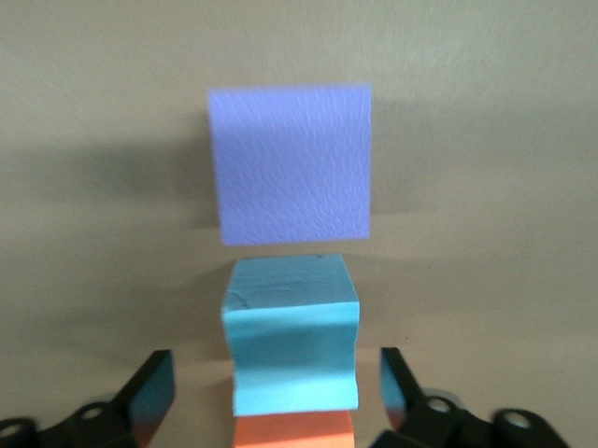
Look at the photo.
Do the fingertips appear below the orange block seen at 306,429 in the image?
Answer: No.
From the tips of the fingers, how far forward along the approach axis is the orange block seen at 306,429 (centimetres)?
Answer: 1.7 centimetres forward.
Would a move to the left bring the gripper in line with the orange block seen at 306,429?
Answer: No.
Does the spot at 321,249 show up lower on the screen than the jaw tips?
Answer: No.
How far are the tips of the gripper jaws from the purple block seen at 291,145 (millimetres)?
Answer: 95 millimetres, roughly.
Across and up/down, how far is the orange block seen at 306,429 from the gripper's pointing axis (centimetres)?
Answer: Move the gripper 1.3 centimetres right and 4.9 centimetres down.
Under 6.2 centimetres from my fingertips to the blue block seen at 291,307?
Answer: Yes.
